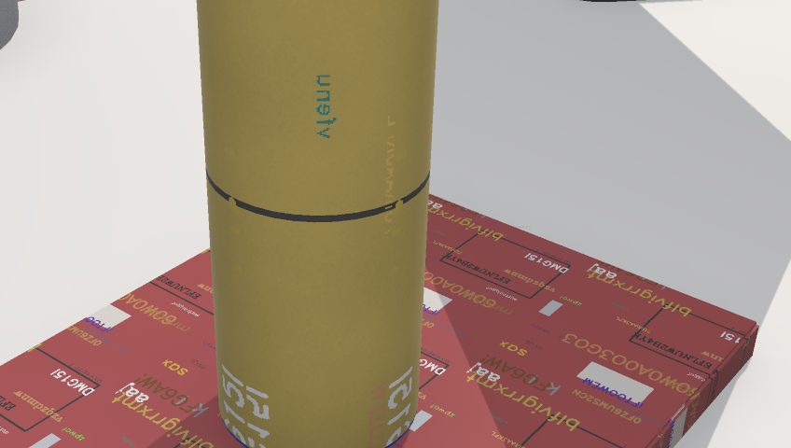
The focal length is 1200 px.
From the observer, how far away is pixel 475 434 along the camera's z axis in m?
0.317

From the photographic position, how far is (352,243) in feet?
0.876

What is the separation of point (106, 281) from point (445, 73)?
0.708 feet

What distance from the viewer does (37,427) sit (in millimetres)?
314

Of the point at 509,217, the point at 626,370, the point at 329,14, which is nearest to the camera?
the point at 329,14

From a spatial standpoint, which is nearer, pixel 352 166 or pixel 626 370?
pixel 352 166

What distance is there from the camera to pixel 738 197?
0.460 m

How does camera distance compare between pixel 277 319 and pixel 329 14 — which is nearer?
pixel 329 14

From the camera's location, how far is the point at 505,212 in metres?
0.444

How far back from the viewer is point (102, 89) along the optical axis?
527 mm

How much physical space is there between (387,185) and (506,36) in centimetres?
34.6

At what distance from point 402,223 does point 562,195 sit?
19.4 cm

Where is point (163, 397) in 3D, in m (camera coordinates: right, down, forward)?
(-0.063, 0.047, 0.326)

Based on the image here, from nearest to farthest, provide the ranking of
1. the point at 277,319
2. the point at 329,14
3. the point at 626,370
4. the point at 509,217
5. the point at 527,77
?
the point at 329,14 → the point at 277,319 → the point at 626,370 → the point at 509,217 → the point at 527,77

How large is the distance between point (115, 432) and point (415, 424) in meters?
0.079

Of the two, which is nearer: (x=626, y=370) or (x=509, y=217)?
(x=626, y=370)

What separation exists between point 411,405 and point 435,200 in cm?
12.9

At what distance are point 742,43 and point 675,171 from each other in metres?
0.152

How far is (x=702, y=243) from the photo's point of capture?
430 mm

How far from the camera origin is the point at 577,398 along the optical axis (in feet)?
1.088

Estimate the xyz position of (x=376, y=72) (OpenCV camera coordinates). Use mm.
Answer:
(-4, -31, 248)

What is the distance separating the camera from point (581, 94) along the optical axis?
53.8cm

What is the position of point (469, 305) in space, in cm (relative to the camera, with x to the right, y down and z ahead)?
(2.3, 2.5, 36.9)
